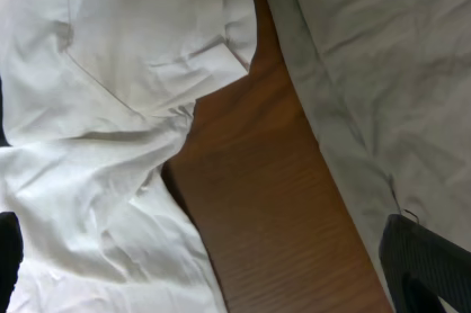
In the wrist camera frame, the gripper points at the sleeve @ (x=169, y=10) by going up.
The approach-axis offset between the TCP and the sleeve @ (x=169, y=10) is 23 cm.
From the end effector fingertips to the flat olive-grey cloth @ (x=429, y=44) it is 28 cm.
